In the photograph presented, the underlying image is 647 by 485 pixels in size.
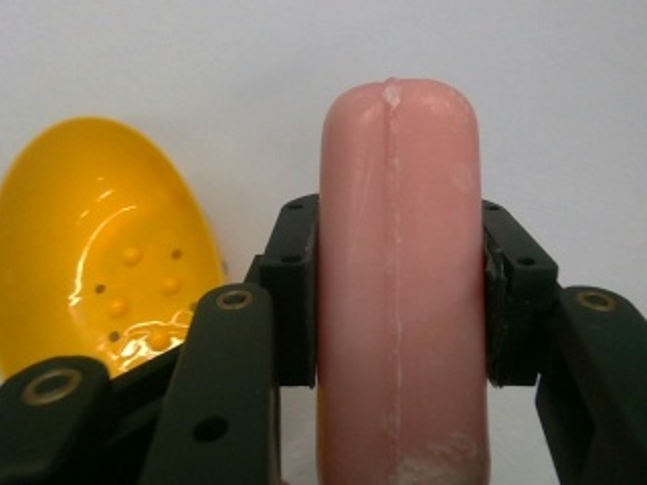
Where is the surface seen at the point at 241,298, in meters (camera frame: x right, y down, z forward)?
(-0.015, 0.010, 0.081)

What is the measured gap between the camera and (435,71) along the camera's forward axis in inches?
9.54

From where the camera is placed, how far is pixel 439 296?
7.9 centimetres

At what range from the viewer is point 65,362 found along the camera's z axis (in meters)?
0.07

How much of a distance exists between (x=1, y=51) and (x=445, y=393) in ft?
0.92

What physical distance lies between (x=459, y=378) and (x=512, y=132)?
7.56 inches

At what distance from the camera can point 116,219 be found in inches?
7.13

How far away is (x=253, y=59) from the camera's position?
0.24 m

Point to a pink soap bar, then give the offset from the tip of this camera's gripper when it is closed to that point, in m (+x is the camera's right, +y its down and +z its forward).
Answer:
(399, 281), offset (0.000, 0.012, -0.028)

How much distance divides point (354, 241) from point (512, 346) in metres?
0.04

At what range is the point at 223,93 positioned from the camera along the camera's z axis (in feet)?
0.77

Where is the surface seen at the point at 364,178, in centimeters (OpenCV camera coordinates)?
(0.8, -1.2, 8.3)

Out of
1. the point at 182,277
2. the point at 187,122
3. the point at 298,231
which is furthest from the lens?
the point at 187,122

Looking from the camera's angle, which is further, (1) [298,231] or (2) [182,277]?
(2) [182,277]

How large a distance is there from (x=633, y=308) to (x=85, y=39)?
0.911ft

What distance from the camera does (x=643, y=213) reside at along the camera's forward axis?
8.47 inches

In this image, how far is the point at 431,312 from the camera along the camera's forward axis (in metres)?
0.08

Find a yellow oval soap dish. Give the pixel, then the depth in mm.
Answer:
[94, 251], 178 mm
